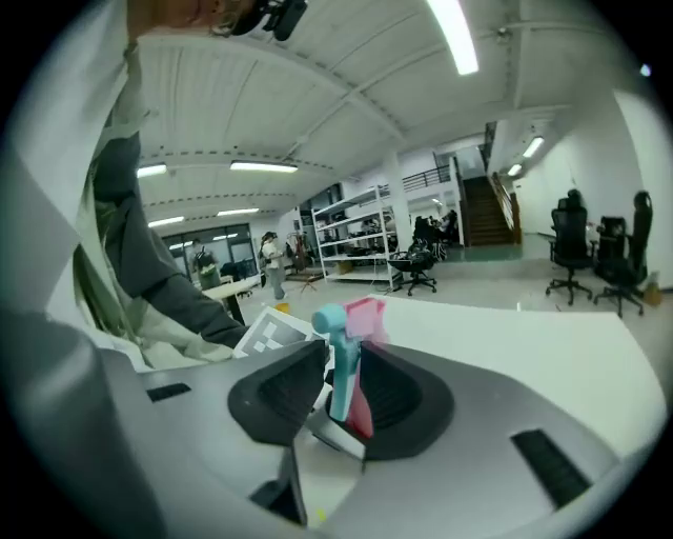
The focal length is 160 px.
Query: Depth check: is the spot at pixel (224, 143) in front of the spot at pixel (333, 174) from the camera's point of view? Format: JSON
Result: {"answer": true}
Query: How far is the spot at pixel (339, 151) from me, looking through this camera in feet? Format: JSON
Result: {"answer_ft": 8.7}
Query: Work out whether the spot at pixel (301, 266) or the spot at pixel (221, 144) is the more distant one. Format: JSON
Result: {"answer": "spot at pixel (301, 266)"}
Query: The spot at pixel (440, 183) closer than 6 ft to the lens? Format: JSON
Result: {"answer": false}
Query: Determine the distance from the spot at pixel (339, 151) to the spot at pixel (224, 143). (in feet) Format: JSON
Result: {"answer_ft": 6.4}
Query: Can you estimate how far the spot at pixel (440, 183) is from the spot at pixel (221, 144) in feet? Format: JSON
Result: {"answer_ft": 16.8}
